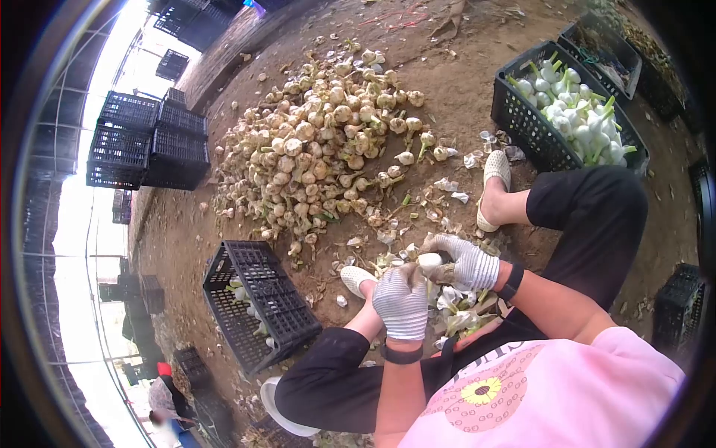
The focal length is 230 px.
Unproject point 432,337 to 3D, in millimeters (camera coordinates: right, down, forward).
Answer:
(200, 332, 632)

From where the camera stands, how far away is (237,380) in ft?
3.360

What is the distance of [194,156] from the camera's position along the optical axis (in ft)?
3.416

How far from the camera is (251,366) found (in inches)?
25.51

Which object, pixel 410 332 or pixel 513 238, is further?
pixel 513 238

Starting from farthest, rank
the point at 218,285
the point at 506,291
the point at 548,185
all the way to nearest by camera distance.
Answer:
1. the point at 218,285
2. the point at 548,185
3. the point at 506,291

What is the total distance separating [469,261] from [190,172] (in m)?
1.549

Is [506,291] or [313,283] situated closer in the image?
[506,291]

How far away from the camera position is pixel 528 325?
31.3cm

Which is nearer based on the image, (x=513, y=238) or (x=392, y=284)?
(x=392, y=284)

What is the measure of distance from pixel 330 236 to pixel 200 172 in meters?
1.071

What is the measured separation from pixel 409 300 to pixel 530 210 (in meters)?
0.312

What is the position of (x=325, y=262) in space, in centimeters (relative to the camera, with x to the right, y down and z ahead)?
(-14.8, 11.6, 78.6)

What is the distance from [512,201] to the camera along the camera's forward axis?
17.33 inches

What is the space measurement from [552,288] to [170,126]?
183.2cm

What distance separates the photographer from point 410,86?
68.9cm

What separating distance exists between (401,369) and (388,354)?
0.031m

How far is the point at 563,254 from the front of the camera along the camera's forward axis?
0.275m

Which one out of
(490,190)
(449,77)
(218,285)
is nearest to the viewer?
(490,190)

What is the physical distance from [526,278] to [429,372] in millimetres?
262

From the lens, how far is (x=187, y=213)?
1285 millimetres

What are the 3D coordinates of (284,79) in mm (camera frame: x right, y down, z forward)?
(-426, -766, 929)

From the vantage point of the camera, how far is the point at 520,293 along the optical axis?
0.930ft
